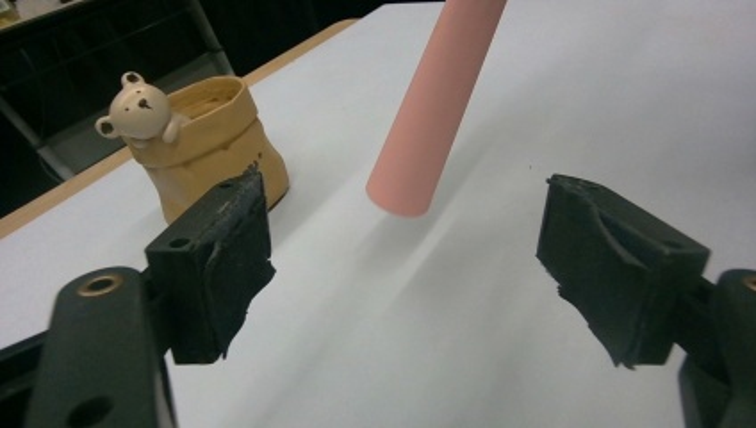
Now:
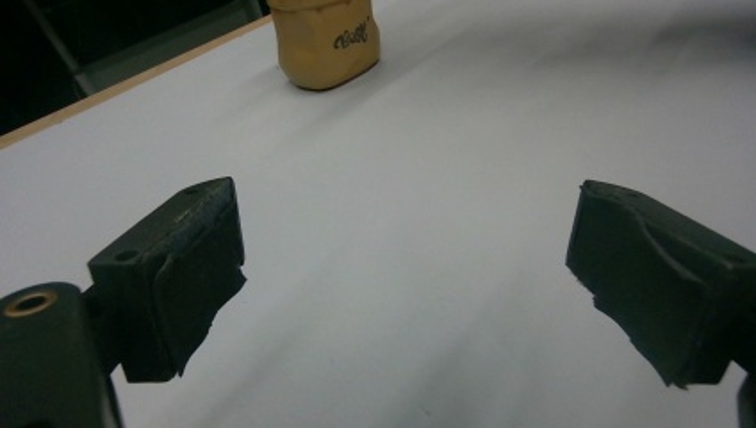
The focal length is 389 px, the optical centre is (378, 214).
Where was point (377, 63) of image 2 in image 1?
[287, 191]
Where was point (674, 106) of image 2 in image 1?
hidden
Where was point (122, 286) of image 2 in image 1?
on the gripper
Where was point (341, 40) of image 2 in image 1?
hidden
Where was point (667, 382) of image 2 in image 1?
on the gripper
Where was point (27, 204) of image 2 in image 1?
out of view
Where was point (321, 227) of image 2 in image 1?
out of view
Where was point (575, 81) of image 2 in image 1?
[514, 228]
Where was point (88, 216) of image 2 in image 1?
out of view
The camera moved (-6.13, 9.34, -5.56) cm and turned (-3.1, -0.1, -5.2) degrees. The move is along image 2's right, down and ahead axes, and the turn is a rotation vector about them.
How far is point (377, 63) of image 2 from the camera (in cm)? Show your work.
Match in image 1: (287, 191)
Lens distortion: small
Without the rotation = (287, 191) rotated by (3.1, 0.1, 5.2) degrees = (291, 162)
Parallax in y = 162 - 63 = 99 px
Pixels from centre = 162 - 214 = -52 px
Depth = (focal length × move down - pixels from centre × move ahead) / parallax = (389 × 9.34 - (-52) × (-5.56)) / 99 = (3633.26 - 289.12) / 99 = 3344.14 / 99 = 33.8 cm
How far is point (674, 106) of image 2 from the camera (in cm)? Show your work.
Match in image 1: hidden, so can't triangulate
Estimated depth ≈ 22.5 cm
